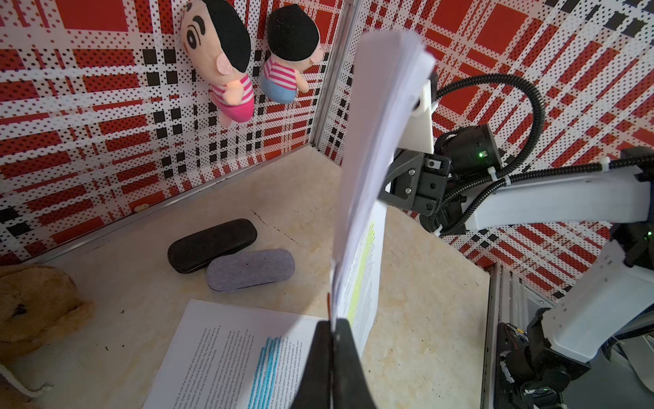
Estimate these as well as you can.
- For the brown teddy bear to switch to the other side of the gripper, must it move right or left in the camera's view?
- right
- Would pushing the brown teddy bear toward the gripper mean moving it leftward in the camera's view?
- no
